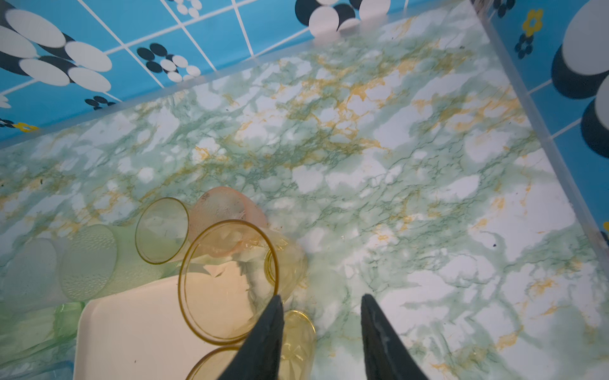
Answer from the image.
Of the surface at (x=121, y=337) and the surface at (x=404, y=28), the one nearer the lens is the surface at (x=121, y=337).
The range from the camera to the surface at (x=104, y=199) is 37.0 centimeters.
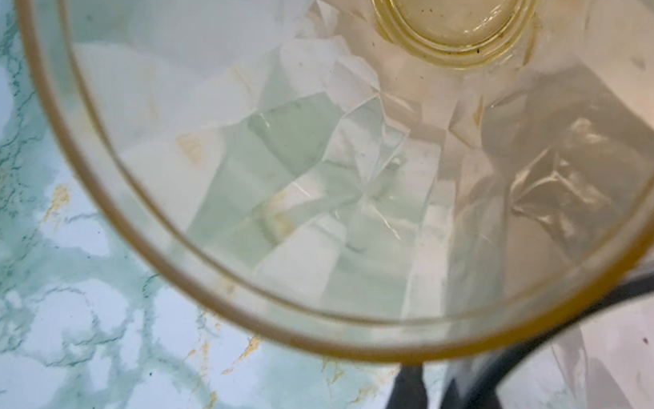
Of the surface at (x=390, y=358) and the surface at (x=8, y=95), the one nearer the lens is the surface at (x=390, y=358).
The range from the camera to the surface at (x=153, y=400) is 29.4 centimeters.
